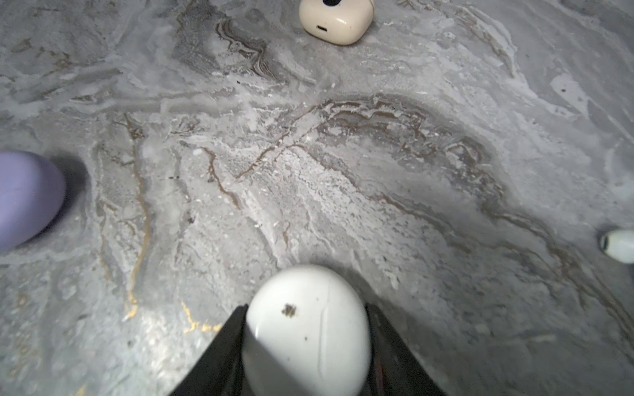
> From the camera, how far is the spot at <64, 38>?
17.9 cm
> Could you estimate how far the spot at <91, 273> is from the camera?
10.7 cm
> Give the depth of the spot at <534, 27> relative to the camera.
17.9 cm
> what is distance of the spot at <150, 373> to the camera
9.2 cm
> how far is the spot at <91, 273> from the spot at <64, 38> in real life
19.4 cm
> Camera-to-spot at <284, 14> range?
19.0 cm
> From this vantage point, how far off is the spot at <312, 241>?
11.3 cm
